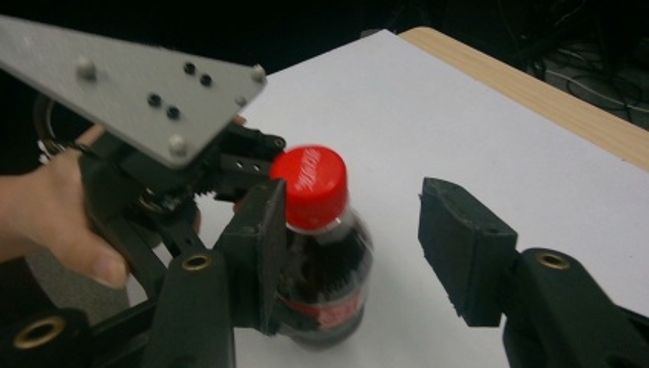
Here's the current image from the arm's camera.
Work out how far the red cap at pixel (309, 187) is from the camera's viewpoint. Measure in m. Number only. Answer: 0.130
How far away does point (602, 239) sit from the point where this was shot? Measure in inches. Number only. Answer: 11.4
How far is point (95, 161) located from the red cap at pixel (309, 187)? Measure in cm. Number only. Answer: 8.8
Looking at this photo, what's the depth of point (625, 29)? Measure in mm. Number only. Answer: 1331
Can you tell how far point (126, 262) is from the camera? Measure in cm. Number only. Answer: 14.5
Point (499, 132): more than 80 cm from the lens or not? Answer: No
